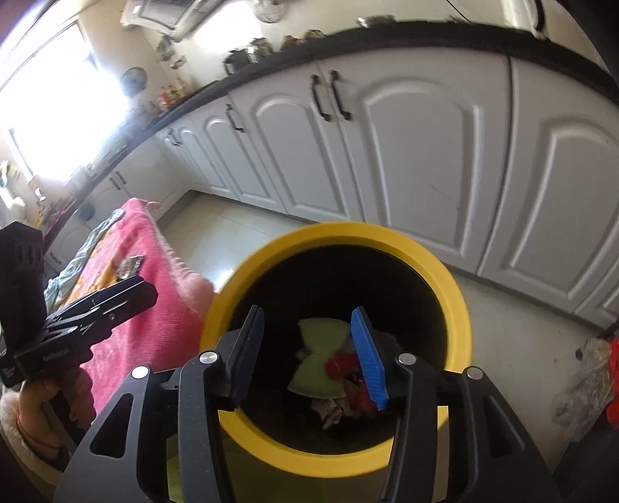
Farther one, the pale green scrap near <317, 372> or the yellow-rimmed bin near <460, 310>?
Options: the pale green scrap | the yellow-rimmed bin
the pale green scrap
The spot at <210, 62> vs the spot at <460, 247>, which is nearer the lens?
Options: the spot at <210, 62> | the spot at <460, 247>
the spot at <460, 247>
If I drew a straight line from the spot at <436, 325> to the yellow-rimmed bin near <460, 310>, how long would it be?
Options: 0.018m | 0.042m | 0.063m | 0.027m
0.042m
